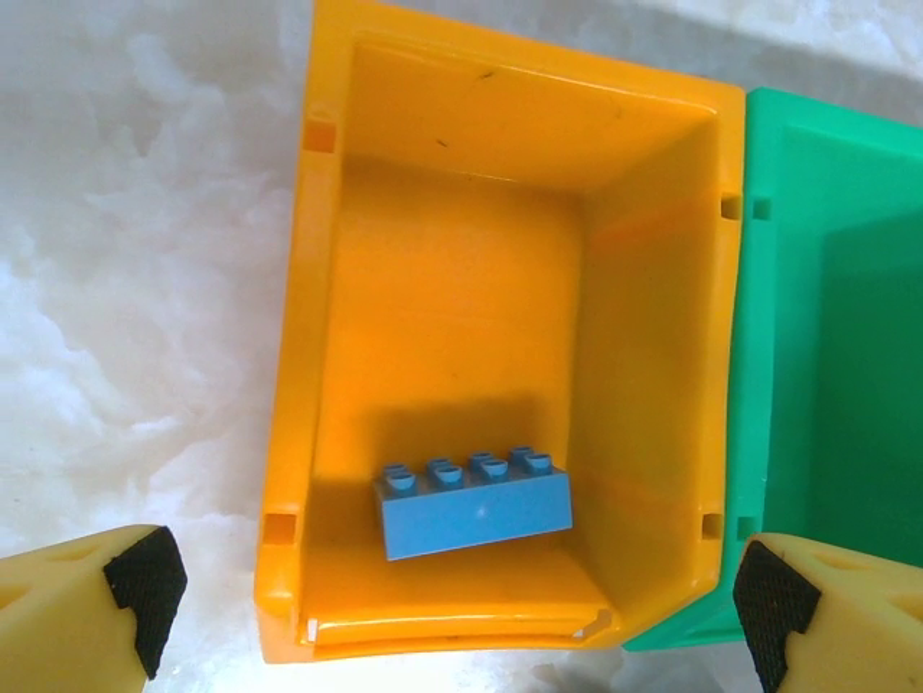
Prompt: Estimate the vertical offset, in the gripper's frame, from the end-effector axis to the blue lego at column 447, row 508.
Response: Down: 0.053 meters

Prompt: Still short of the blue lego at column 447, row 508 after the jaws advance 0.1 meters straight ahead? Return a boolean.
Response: False

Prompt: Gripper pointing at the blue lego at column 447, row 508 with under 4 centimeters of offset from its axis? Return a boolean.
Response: False

